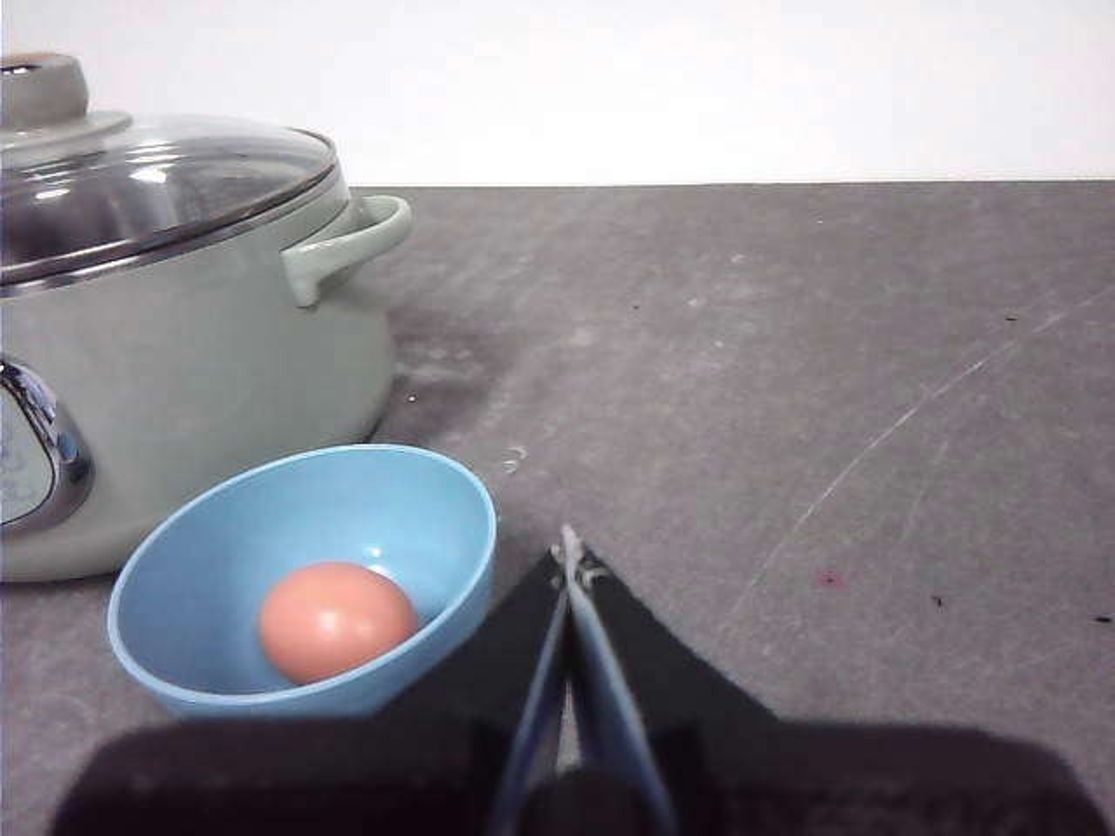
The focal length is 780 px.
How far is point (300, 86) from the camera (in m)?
0.810
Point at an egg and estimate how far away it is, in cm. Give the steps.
Pixel: (340, 620)
Edge pixels: (263, 650), (397, 583)
Size in pixels = sqrt((397 - 263)^2 + (650 - 583)^2) = 150 px
True size: about 4.8 cm
Distance = focal length * true size / size in pixels = 780 * 4.8 / 150 = 25.0 cm
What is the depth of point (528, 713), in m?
0.087
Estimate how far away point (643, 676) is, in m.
0.088
